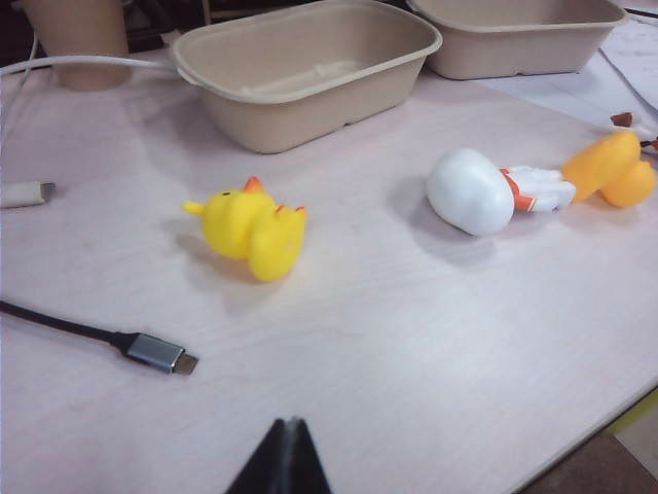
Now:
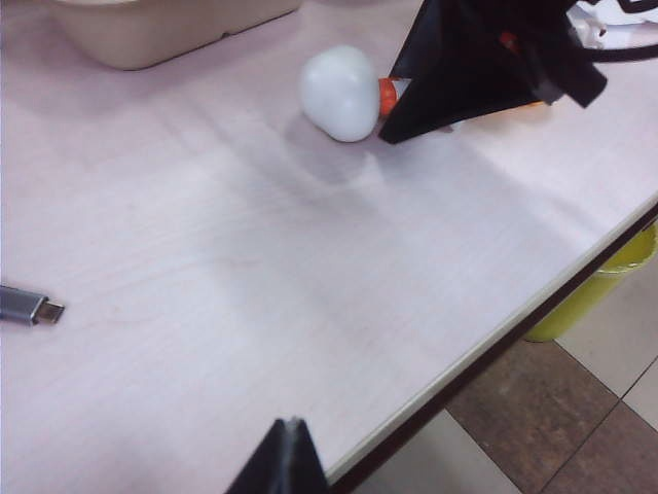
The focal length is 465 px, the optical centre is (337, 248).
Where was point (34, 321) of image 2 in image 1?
[173, 370]
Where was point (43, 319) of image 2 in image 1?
[181, 369]
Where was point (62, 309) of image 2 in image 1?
[196, 361]
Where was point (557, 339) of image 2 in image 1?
[617, 436]
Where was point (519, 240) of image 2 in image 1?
[613, 342]
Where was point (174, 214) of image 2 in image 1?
[291, 284]
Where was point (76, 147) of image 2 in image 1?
hidden
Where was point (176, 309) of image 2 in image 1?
[292, 373]
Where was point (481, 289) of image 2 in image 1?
[576, 388]
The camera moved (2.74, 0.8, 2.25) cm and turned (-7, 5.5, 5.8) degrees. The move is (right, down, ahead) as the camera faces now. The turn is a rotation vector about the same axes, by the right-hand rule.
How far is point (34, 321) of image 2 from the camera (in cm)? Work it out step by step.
Match in image 1: (173, 370)
Lens distortion: small
Corrected for the turn = (173, 370) rotated by (7, -5.5, -5.8) degrees = (137, 333)
Disparity in x = 137 - 34 = 103 px
Pixels from centre = 137 - 337 = -200 px
Depth = (focal length * move right - pixels from centre * move ahead) / disparity = (465 * 2.74 - (-200) * 2.25) / 103 = (1274.1 - (-450)) / 103 = 1724.1 / 103 = 16.7 cm
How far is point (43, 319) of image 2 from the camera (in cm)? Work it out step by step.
Match in image 1: (181, 369)
Lens distortion: small
Corrected for the turn = (181, 369) rotated by (7, -5.5, -5.8) degrees = (145, 331)
Disparity in x = 145 - 43 = 102 px
Pixels from centre = 145 - 337 = -192 px
Depth = (focal length * move right - pixels from centre * move ahead) / disparity = (465 * 2.74 - (-192) * 2.25) / 102 = (1274.1 - (-432)) / 102 = 1706.1 / 102 = 16.7 cm
